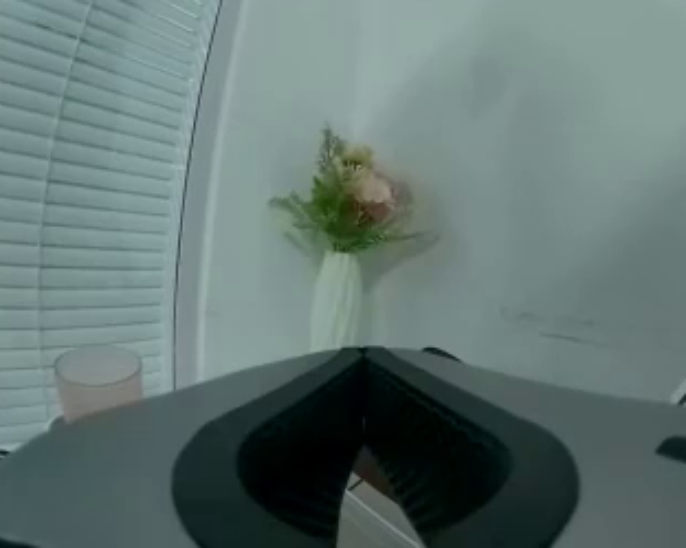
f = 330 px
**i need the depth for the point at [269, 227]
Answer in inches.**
Roughly 18.6 inches.

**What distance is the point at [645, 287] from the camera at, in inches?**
Roughly 12.8 inches.

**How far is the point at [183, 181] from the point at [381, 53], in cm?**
Roughly 42.4 centimeters.

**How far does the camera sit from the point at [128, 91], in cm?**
Roughly 31.3 centimeters.

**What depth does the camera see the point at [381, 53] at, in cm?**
Roughly 51.9 centimeters.

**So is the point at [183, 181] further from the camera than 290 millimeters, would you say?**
Yes.

